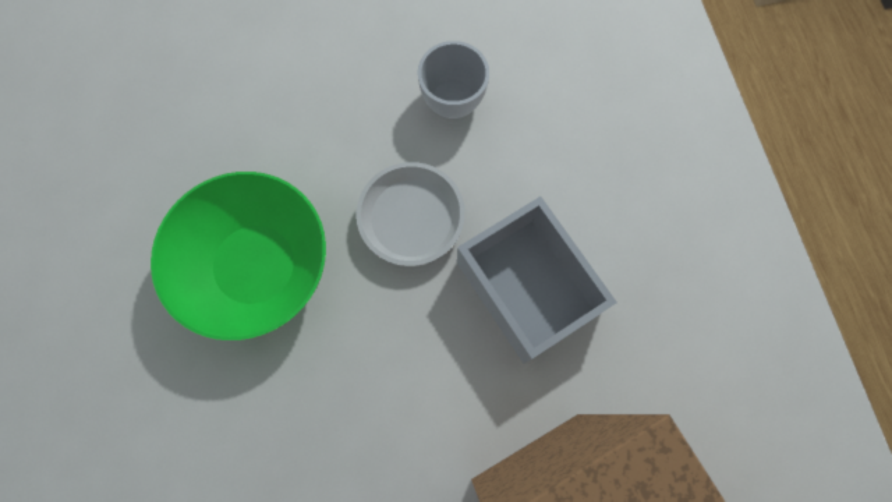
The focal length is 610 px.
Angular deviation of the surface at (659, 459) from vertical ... 90°
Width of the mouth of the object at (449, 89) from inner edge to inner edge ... 0.044 m
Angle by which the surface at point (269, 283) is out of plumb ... 90°
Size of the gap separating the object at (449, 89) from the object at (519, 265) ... 0.081 m
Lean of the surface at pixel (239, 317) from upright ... 49°
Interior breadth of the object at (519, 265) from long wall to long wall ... 0.054 m
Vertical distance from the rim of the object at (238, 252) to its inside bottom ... 0.030 m
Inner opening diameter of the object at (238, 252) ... 0.106 m
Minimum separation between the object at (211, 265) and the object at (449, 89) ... 0.106 m
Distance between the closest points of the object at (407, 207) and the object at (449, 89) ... 0.038 m
